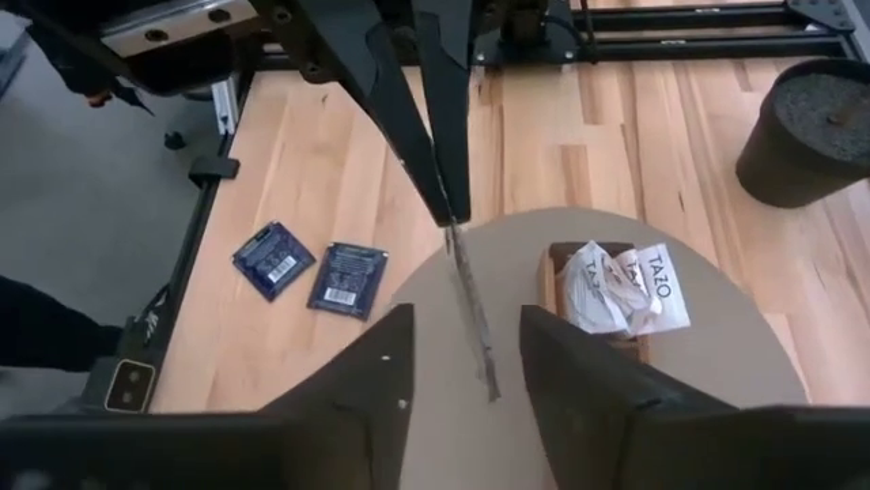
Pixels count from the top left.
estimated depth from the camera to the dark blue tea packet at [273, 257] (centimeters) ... 46.8
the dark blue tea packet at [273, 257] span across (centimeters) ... 6.3
